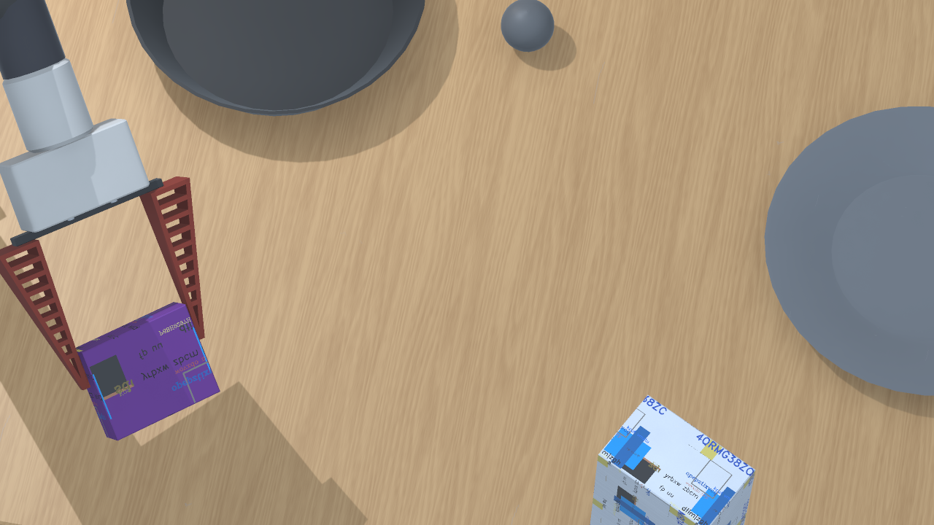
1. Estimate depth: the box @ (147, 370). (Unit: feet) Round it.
Approx. 8 feet
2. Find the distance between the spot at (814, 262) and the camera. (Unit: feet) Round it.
Approx. 9 feet
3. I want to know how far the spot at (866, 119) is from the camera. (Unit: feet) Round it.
Approx. 9 feet
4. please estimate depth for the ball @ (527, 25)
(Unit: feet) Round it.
Approx. 9 feet
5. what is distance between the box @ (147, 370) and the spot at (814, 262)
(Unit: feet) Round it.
Approx. 2 feet
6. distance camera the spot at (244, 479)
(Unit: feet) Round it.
Approx. 9 feet
